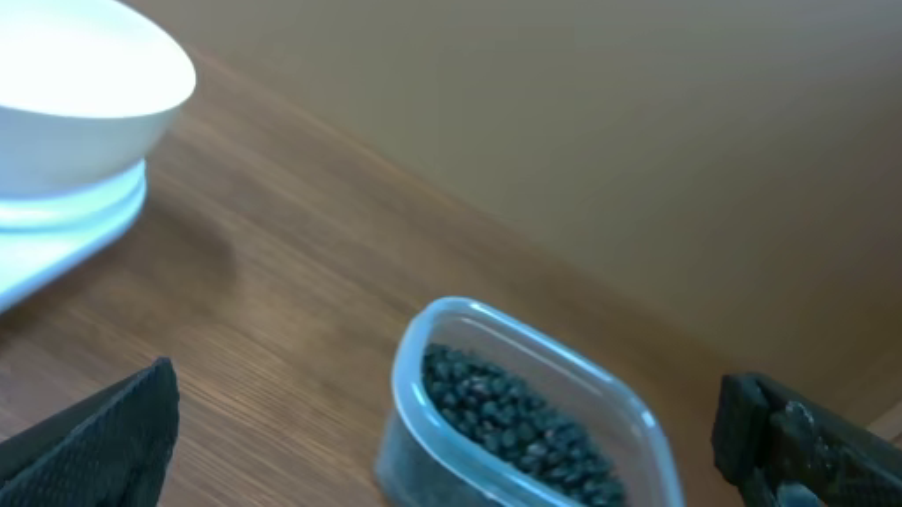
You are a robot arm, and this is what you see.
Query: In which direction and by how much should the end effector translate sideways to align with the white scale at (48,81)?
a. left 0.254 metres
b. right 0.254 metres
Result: a. left 0.254 metres
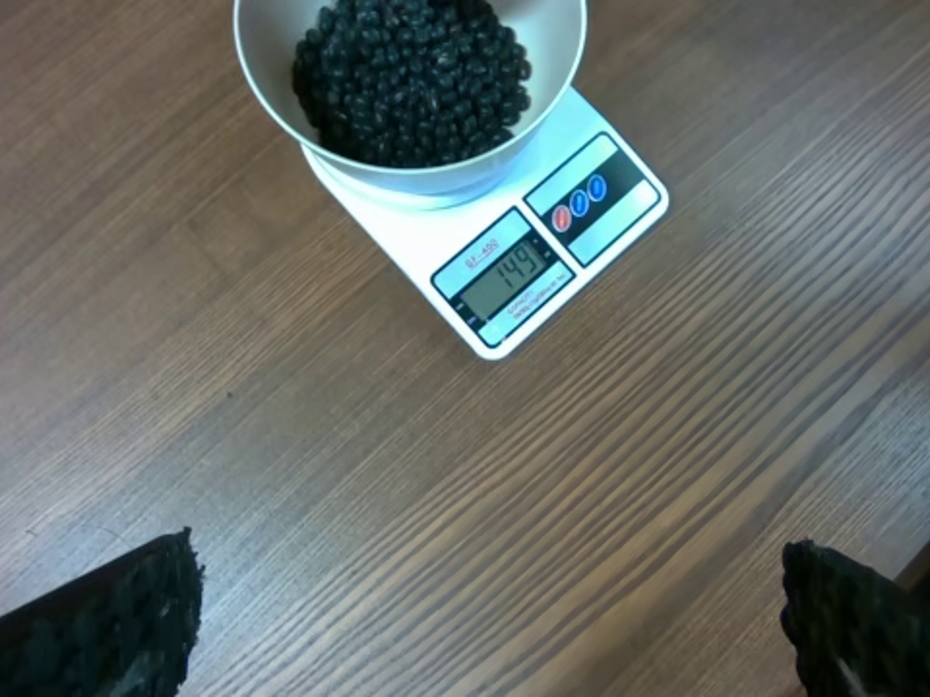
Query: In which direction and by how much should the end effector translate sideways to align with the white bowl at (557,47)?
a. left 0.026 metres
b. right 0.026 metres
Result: b. right 0.026 metres
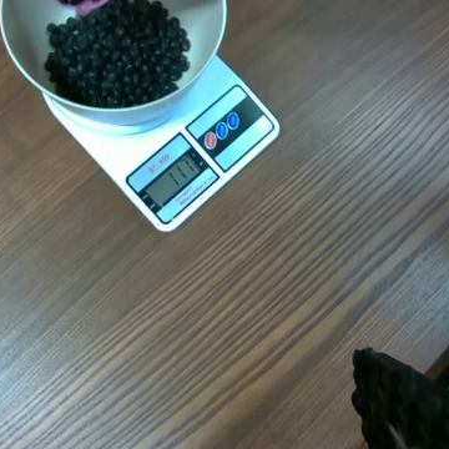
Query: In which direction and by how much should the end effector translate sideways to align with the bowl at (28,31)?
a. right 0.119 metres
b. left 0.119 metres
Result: b. left 0.119 metres
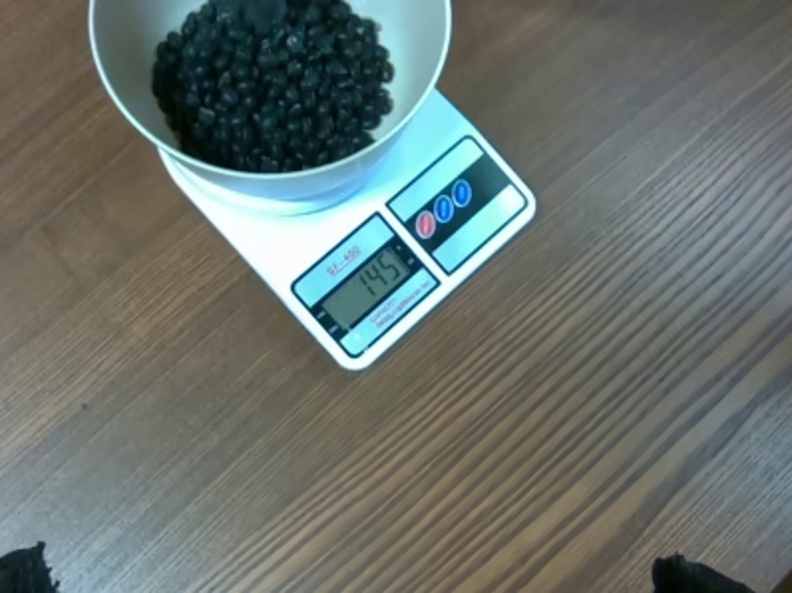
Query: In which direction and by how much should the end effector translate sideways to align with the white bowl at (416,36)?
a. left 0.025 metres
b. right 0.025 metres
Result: b. right 0.025 metres
